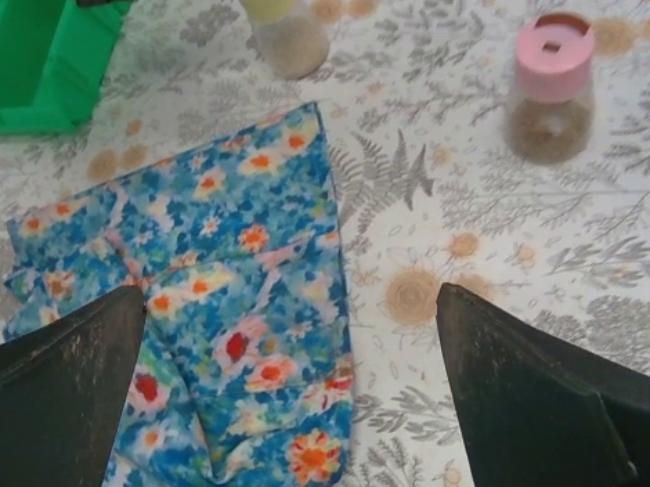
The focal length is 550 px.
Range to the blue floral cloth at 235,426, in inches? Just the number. 16.8
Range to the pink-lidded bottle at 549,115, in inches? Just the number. 14.4
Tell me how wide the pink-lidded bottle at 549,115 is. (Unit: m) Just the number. 0.050
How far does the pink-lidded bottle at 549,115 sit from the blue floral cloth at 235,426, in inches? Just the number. 12.8
